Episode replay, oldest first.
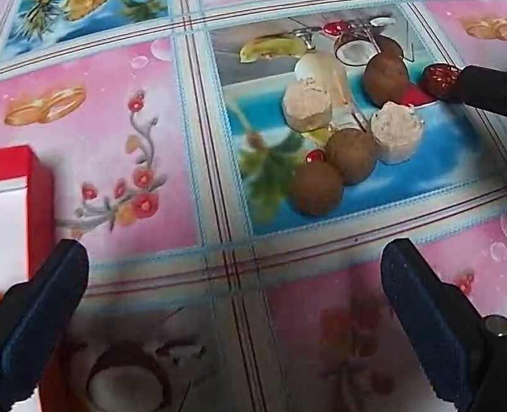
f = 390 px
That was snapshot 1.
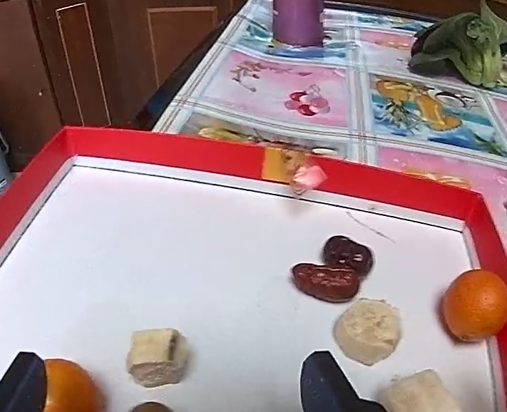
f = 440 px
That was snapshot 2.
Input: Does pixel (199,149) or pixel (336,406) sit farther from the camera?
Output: Pixel (199,149) is further away.
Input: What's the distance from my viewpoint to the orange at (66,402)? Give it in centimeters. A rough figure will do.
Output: It's about 13cm away.
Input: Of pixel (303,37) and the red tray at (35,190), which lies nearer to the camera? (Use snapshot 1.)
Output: The red tray at (35,190) is closer.
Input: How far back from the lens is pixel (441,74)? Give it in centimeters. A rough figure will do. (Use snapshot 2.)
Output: It's 45cm away.
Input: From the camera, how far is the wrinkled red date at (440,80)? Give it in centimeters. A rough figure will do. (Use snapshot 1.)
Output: The camera is 17cm from the wrinkled red date at (440,80).
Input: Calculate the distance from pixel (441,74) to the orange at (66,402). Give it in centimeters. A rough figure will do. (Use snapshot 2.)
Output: 48cm or so.
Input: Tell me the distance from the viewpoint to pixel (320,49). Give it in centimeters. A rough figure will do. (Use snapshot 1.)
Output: Somewhere near 20cm.
